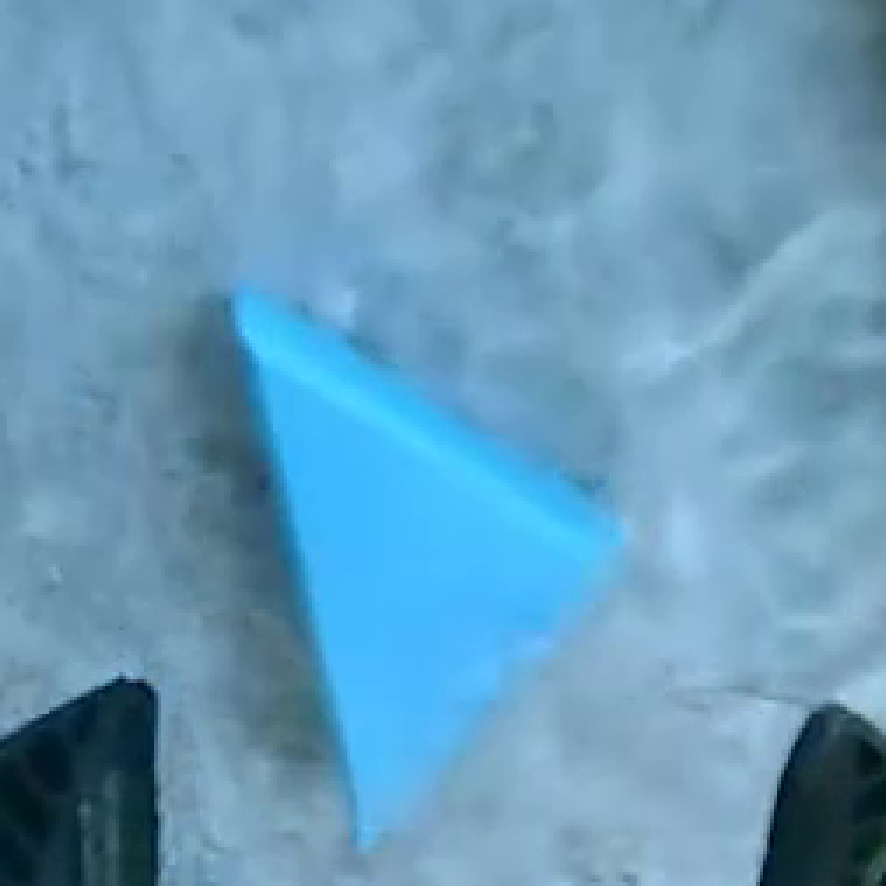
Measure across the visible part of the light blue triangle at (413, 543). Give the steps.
Actual size ≈ 2.4 cm
Edge pixels: (297, 571), (597, 500)
Apparent size = √((597 − 297)² + (571 − 500)²) = 308 px
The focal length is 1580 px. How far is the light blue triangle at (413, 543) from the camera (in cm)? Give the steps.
Distance from the camera = focal length × actual size / apparent size = 1580 × 2.4 / 308 = 12.3 cm
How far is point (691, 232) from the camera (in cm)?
11.6
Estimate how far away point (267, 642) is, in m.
0.13
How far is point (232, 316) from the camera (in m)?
0.12
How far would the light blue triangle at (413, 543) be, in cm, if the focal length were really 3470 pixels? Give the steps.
Distance from the camera = focal length × actual size / apparent size = 3470 × 2.4 / 308 = 27.0 cm
